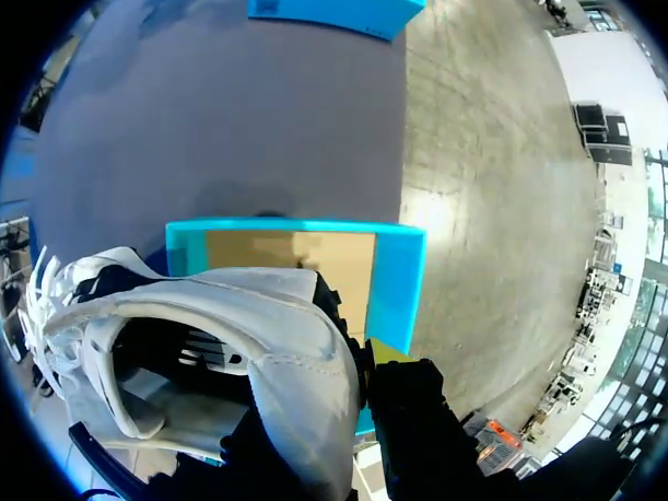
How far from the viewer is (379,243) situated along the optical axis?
38.5cm

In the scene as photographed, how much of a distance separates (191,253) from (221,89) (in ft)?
0.89

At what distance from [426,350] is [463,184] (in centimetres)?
129.3

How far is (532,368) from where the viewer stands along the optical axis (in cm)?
272.3

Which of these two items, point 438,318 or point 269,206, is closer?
point 269,206

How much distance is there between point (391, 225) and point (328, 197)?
0.15 m

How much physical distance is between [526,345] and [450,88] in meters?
3.48

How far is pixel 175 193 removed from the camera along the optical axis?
0.30 meters

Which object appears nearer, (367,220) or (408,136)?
(367,220)

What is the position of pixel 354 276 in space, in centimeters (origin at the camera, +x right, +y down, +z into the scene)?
(3.6, 4.5, 40.3)

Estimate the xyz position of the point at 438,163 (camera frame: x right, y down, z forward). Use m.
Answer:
(0.667, -0.567, 1.300)

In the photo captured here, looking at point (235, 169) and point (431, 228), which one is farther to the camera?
point (431, 228)

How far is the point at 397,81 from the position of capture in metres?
0.35

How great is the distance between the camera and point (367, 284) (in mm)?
413

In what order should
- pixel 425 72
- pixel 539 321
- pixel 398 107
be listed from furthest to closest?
pixel 539 321, pixel 425 72, pixel 398 107

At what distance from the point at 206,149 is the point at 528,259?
277.2 centimetres

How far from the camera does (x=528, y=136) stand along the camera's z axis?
1527mm

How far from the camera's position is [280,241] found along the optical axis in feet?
1.18

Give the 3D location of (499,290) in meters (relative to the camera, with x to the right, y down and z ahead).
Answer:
(1.543, 0.373, 1.736)

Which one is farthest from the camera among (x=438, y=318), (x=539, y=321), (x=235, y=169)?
(x=539, y=321)

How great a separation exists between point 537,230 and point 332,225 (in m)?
2.73

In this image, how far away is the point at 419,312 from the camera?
4.855ft

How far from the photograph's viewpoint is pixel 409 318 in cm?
29.5
